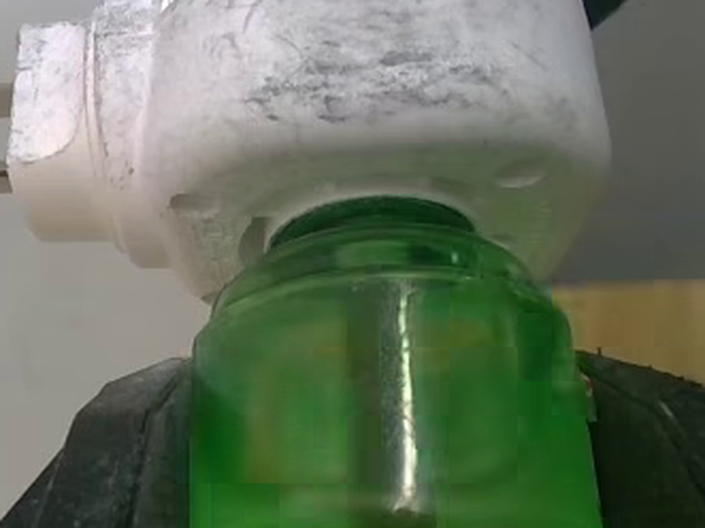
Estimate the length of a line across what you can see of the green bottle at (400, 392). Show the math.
Real size ≈ 3.9 cm
Opposite edges: (192, 392), (584, 392)
Size in pixels = 584 - 192 = 392 px
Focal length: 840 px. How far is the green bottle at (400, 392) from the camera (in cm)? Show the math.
Depth = focal length · real size / size in pixels = 840 · 3.9 / 392 = 8.4 cm
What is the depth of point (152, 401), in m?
0.085
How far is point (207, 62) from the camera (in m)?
0.085
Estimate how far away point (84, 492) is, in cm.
7.0
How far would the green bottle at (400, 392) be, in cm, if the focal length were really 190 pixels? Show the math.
Depth = focal length · real size / size in pixels = 190 · 3.9 / 392 = 1.9 cm
